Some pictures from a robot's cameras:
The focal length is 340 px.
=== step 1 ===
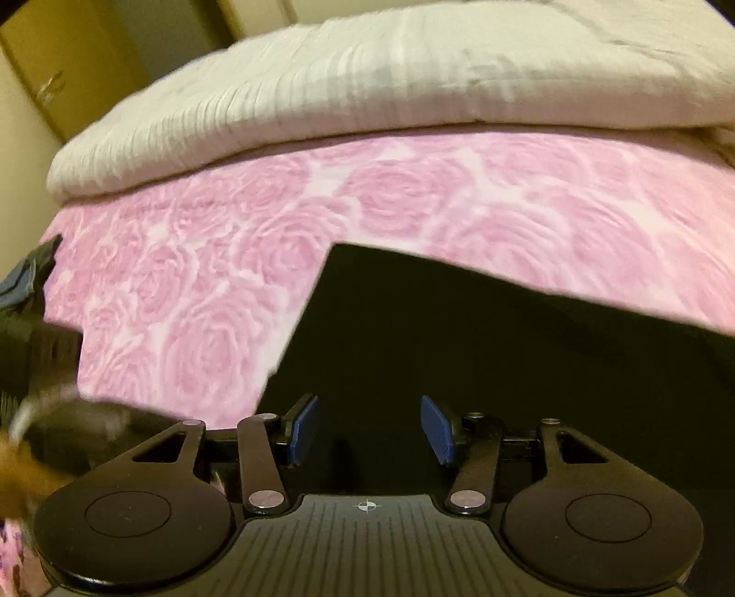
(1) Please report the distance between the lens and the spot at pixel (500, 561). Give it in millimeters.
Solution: approx. 39 millimetres
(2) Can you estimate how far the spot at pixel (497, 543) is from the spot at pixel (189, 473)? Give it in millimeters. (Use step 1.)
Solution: approx. 59 millimetres
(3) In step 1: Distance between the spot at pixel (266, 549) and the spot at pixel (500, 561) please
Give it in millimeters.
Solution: approx. 36 millimetres
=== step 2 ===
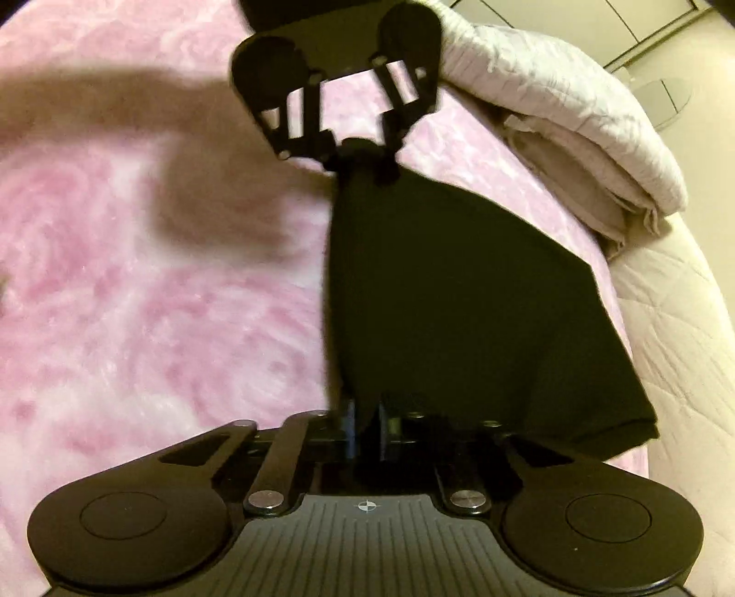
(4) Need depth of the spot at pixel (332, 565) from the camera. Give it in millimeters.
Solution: approx. 41 millimetres
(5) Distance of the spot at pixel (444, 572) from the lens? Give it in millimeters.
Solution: approx. 40 millimetres
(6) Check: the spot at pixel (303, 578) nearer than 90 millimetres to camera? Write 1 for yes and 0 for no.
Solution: 1
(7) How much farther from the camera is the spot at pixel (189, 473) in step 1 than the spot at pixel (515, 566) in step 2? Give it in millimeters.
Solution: 21 millimetres
